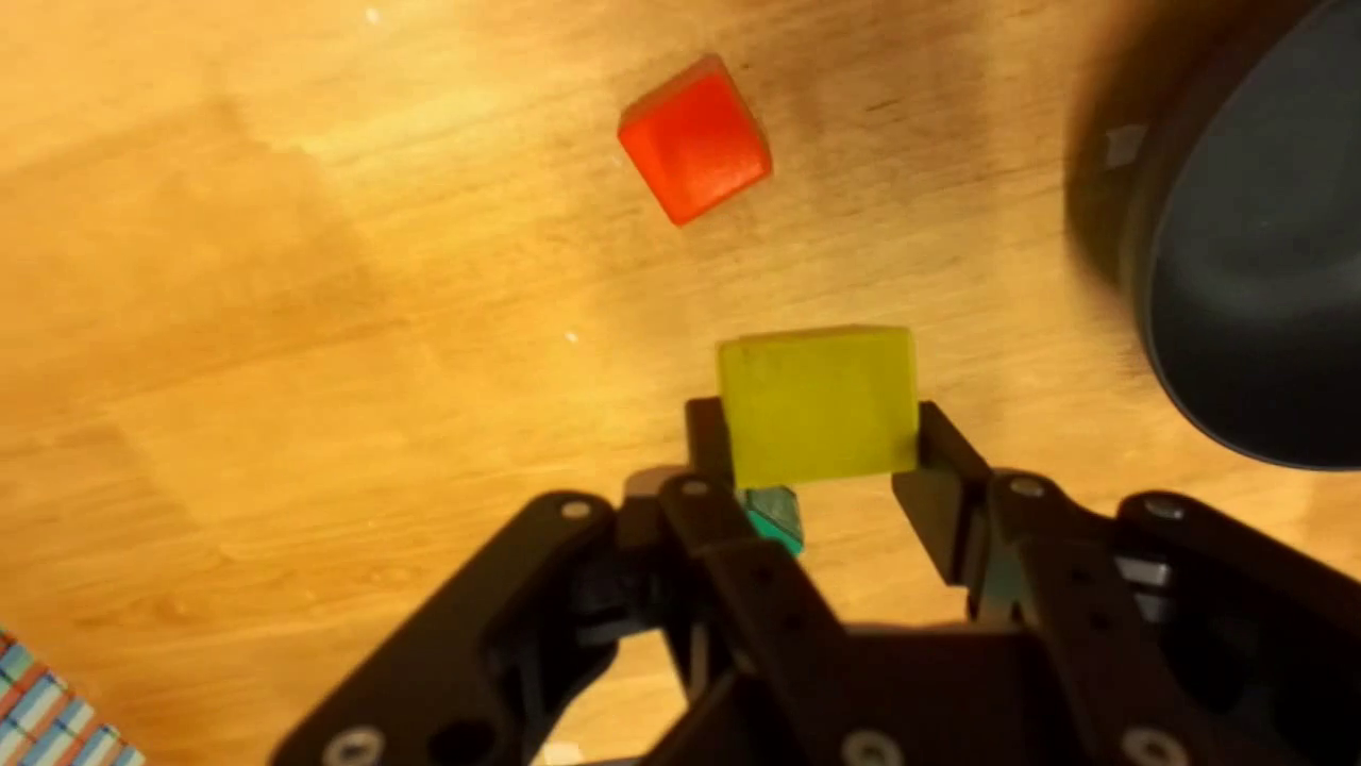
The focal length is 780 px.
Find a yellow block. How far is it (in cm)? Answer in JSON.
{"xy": [820, 384], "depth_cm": 15.3}
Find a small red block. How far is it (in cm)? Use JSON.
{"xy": [692, 142], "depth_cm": 24.0}
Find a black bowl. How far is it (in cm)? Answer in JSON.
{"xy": [1240, 248], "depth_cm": 28.1}
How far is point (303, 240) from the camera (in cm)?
29.3
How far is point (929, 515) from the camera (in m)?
0.15
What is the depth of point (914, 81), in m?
0.26
